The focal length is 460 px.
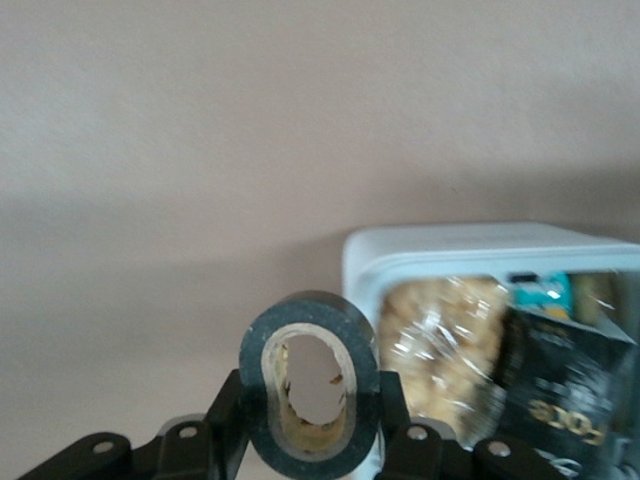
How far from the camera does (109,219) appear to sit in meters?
0.30

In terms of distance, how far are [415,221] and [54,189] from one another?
0.23 metres

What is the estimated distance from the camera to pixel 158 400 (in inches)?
12.67

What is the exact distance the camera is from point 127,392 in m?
0.32

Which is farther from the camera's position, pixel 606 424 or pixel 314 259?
pixel 314 259

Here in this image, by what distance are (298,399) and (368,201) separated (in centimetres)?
14.8

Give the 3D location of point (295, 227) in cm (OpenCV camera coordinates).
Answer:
(-1.6, -0.8, 30.1)

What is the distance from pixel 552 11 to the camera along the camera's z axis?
0.28 metres

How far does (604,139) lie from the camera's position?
0.29 metres

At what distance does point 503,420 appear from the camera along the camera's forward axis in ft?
0.64

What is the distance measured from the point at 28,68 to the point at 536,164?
12.80 inches

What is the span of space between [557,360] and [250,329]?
0.432 ft

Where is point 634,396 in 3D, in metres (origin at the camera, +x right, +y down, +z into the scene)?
(0.150, 0.075, 0.207)

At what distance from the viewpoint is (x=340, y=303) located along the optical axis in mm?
145

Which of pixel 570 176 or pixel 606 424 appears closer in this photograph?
pixel 606 424

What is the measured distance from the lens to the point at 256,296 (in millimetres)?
309

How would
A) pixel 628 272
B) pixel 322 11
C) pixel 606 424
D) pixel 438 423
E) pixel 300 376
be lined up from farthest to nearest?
1. pixel 300 376
2. pixel 322 11
3. pixel 628 272
4. pixel 606 424
5. pixel 438 423

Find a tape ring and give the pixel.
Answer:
(310,385)
